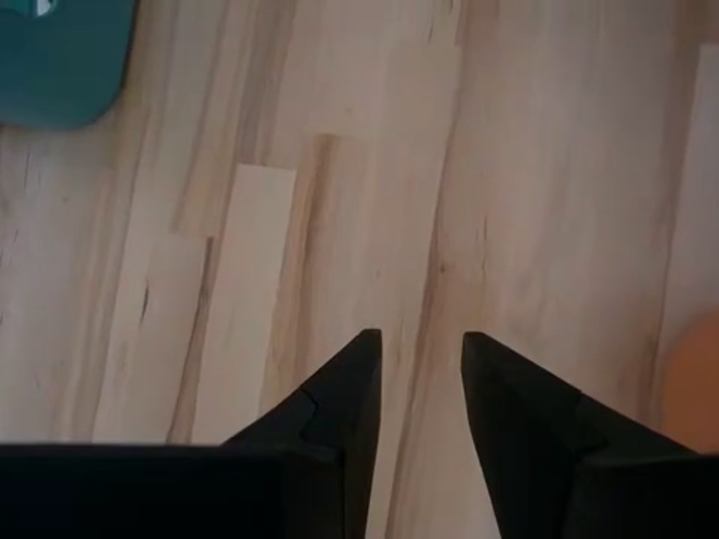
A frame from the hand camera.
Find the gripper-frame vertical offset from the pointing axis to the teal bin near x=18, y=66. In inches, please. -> 2.8 up
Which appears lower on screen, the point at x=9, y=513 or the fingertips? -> the point at x=9, y=513
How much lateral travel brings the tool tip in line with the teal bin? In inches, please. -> 8.0 left
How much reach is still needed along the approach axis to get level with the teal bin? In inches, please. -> 7.0
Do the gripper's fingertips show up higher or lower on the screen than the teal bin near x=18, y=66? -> lower
